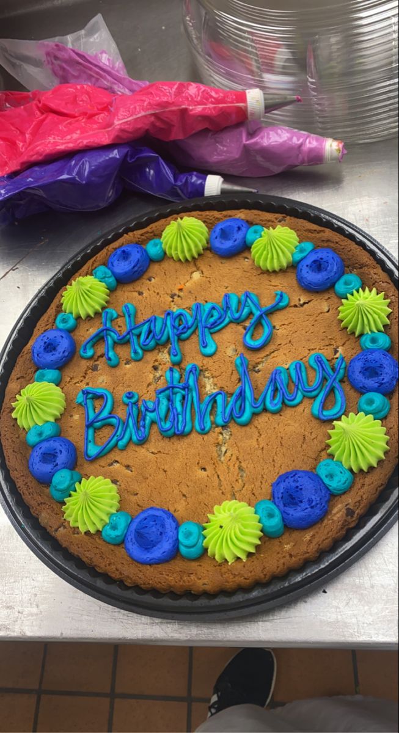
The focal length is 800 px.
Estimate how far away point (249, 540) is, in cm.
59.4
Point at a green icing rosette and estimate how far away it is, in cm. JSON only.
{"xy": [358, 441], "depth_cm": 59.6}
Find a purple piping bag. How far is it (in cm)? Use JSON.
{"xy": [253, 149], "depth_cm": 71.0}
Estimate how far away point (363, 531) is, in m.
0.60
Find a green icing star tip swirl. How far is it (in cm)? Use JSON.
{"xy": [231, 531], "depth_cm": 59.5}
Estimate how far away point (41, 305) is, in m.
0.74
